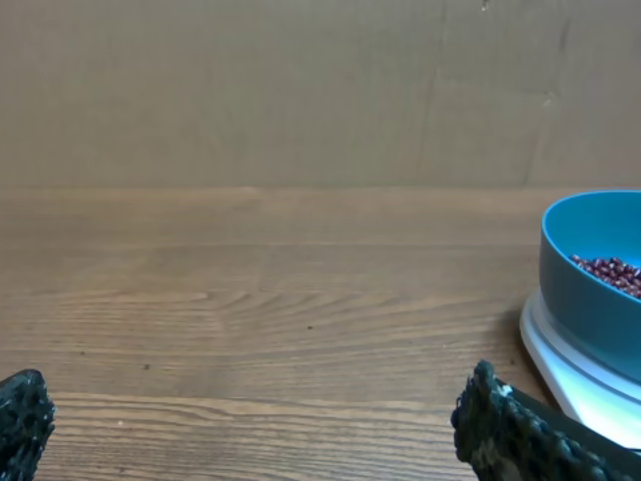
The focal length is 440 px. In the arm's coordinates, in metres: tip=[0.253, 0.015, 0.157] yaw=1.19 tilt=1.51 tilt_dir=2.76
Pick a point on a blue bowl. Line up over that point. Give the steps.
Blue bowl: pixel (628, 225)
Going straight down, the gripper lands: below the picture
Gap right in the picture ~ 0.280 m
Gap up in the picture ~ 0.229 m
Picture right, in the arm's axes = (cos(yaw), sin(yaw)) = (cos(1.19), sin(1.19)) = (0.372, 0.928)
Picture up, in the arm's axes = (-sin(yaw), cos(yaw)) = (-0.928, 0.372)
Move = gap right * picture right + gap up * picture up = 0.280 * (0.372, 0.928) + 0.229 * (-0.928, 0.372) = (-0.108, 0.345) m
New position = tip + move = (0.253, 0.015) + (-0.108, 0.345) = (0.145, 0.360) m
Length of the move = sqrt((-0.108)**2 + 0.345**2) = 0.362 m
Lined up before the move (within 0.02 m)? 0.362 >= 0.02, so no
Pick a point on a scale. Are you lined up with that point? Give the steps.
Scale: pixel (637, 416)
Going straight down, the gripper lands: below the picture
Gap right in the picture ~ 0.215 m
Gap up in the picture ~ 0.102 m
Picture right, in the arm's axes = (cos(yaw), sin(yaw)) = (cos(1.19), sin(1.19)) = (0.372, 0.928)
Picture up, in the arm's axes = (-sin(yaw), cos(yaw)) = (-0.928, 0.372)
Move = gap right * picture right + gap up * picture up = 0.215 * (0.372, 0.928) + 0.102 * (-0.928, 0.372) = (-0.015, 0.237) m
New position = tip + move = (0.253, 0.015) + (-0.015, 0.237) = (0.238, 0.252) m
Length of the move = sqrt((-0.015)**2 + 0.237**2) = 0.237 m
Lined up (within 0.02 m)? 0.237 >= 0.02, so no
